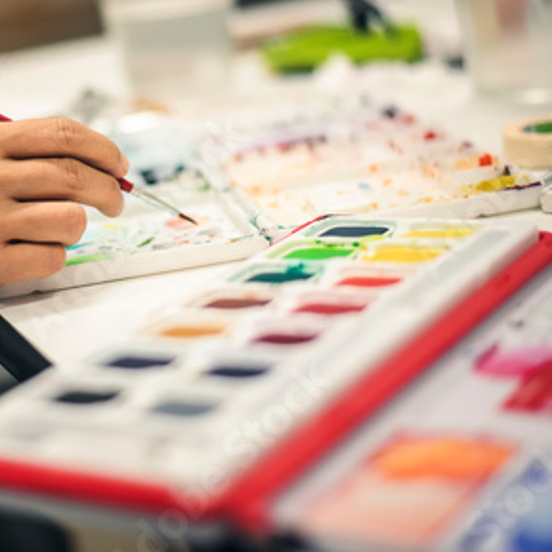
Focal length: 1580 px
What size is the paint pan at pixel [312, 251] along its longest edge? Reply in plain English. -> Measured end to end, the paint pan at pixel [312, 251] is approximately 37 mm.
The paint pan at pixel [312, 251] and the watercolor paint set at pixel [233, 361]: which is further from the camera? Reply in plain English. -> Seen from the camera, of the paint pan at pixel [312, 251] and the watercolor paint set at pixel [233, 361] the further one is the paint pan.
